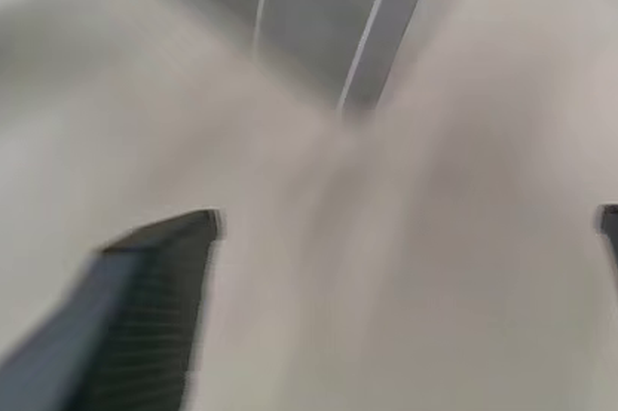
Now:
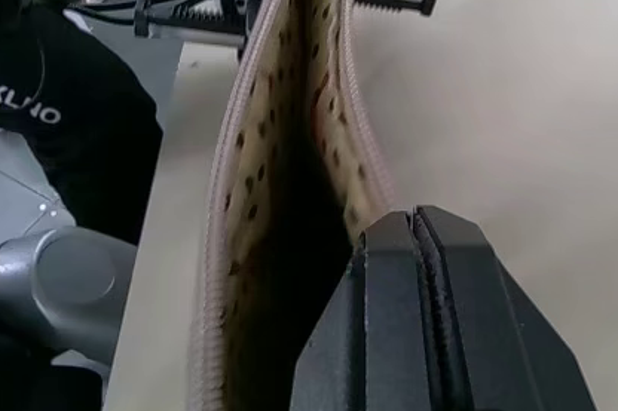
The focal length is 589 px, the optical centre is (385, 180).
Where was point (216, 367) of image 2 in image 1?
moved
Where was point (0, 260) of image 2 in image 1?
out of view
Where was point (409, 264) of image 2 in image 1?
on the gripper
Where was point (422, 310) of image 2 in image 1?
on the gripper
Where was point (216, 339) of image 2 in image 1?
moved
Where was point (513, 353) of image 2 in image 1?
on the gripper
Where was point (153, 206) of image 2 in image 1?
out of view
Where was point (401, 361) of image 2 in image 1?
on the gripper
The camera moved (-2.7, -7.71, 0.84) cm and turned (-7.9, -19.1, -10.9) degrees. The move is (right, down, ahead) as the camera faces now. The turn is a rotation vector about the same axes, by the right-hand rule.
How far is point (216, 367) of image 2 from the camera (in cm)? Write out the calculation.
Match in image 1: it moved, so can't triangulate
Depth ≈ 10.5 cm
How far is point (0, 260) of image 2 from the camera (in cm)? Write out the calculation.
Match in image 1: out of view, so can't triangulate
Depth ≈ 42.2 cm
